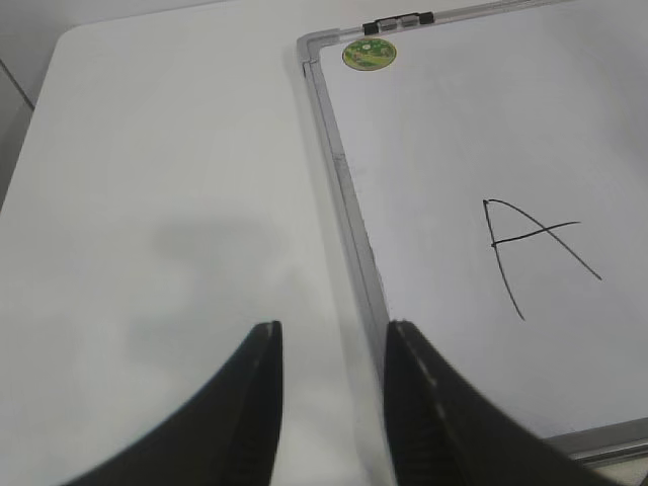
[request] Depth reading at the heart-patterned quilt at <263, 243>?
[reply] can't see any heart-patterned quilt
